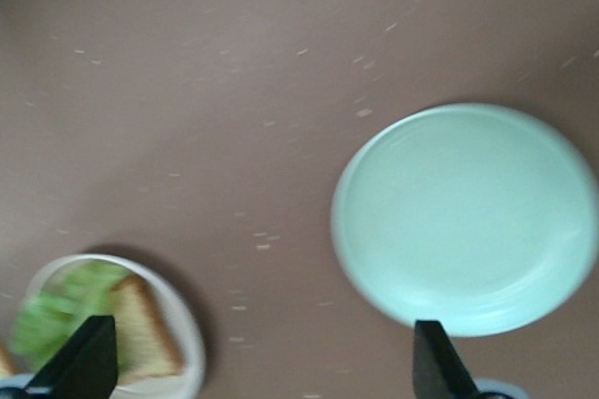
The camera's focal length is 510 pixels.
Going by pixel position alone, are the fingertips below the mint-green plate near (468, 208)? yes
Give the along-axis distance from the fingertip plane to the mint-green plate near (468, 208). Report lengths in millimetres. 249mm
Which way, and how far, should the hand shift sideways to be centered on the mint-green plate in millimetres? right 147mm
